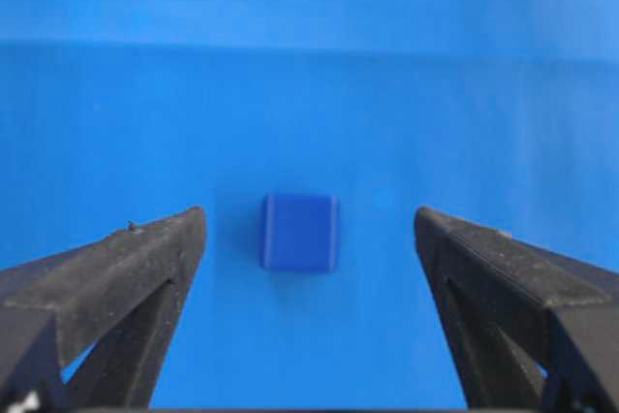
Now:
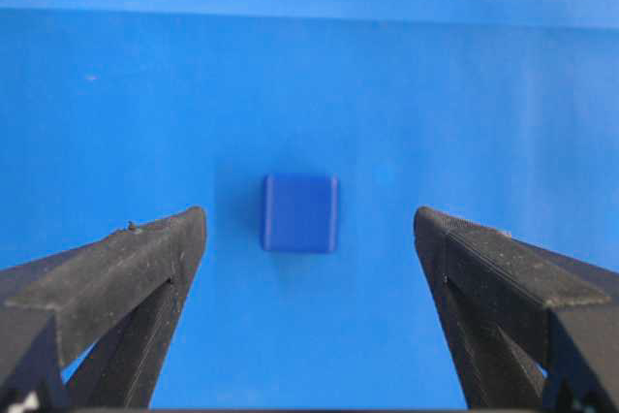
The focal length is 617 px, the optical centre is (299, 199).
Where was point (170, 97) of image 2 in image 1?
[173, 121]
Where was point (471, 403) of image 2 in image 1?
on the gripper
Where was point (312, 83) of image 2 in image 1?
[311, 110]
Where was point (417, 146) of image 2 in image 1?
[413, 171]
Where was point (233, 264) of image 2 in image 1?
[232, 285]
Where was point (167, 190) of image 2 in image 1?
[167, 211]
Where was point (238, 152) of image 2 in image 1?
[239, 175]
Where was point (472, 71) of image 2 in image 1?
[466, 100]
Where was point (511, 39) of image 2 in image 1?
[503, 70]
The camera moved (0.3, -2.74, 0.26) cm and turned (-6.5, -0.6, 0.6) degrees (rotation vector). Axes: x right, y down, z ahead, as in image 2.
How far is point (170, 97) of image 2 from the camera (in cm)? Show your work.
Match in image 1: (173, 121)
Lens distortion: small
Without the rotation = (173, 121) rotated by (6.5, 0.6, -0.6) degrees = (176, 50)
Shift in y = 50 − 97 = -47 px
Pixels from centre = 50 − 199 = -149 px
Depth = (focal length × move down − pixels from centre × move ahead) ÷ shift = (617 × (-2.74) − (-149) × 0.26) ÷ (-47) = (-1690.58 − (-38.74)) ÷ (-47) = -1651.84 ÷ (-47) = 35.1 cm
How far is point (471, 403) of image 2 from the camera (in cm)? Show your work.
Match in image 1: it moves with the camera, so can't triangulate
Depth by eye ≈ 12.4 cm
